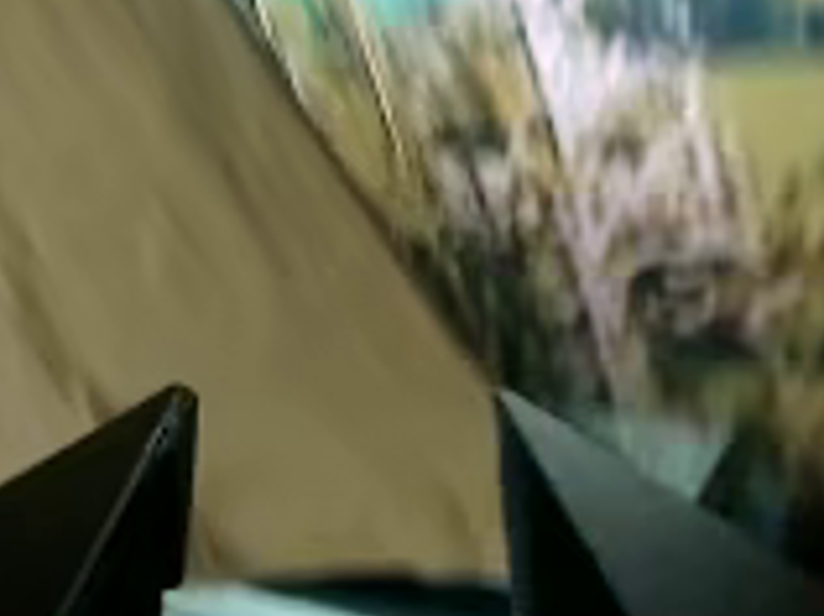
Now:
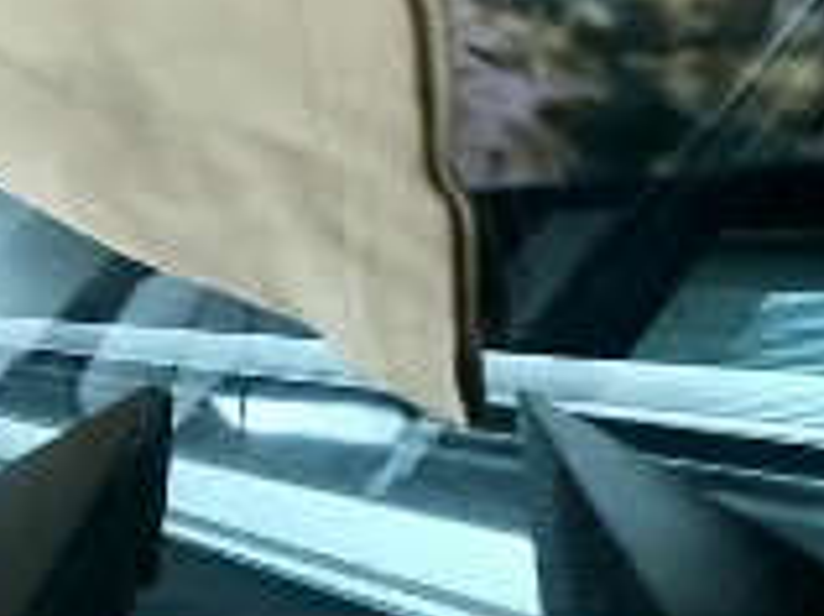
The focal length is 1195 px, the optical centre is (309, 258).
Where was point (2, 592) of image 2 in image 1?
on the gripper
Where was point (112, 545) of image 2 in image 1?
on the gripper
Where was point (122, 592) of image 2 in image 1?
on the gripper
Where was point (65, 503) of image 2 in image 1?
on the gripper
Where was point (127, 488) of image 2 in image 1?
on the gripper
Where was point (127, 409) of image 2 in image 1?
on the gripper
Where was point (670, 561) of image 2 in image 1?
on the gripper
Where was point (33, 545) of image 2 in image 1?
on the gripper
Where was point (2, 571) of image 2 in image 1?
on the gripper
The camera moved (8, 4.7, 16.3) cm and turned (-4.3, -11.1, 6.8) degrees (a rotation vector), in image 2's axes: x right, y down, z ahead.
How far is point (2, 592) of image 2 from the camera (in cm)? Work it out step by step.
Same point in image 1: it moves with the camera, so can't triangulate
Depth ~ 10.7 cm
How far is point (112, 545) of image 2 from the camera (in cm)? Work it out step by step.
Same point in image 1: it moves with the camera, so can't triangulate
Depth ~ 13.9 cm
